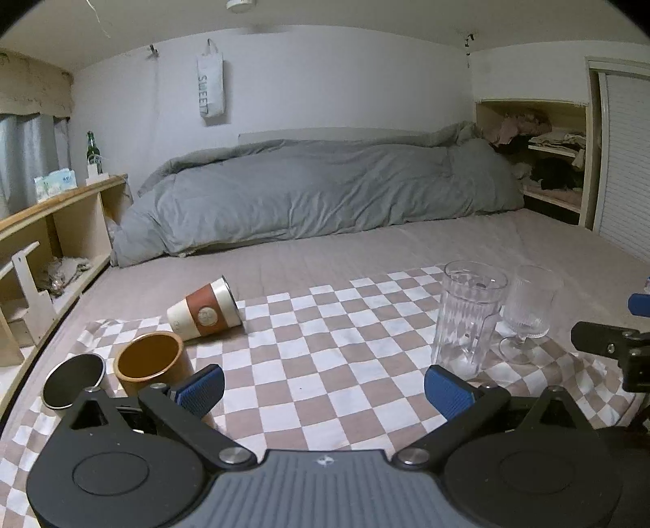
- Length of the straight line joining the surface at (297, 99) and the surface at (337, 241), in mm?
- ~770 mm
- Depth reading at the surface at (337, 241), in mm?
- ~1045 mm
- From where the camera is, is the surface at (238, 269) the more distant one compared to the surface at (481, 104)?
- no
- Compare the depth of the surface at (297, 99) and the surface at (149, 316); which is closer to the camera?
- the surface at (149, 316)
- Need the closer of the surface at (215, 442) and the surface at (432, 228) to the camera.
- the surface at (215, 442)
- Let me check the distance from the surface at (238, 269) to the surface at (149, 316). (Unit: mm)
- ~320 mm
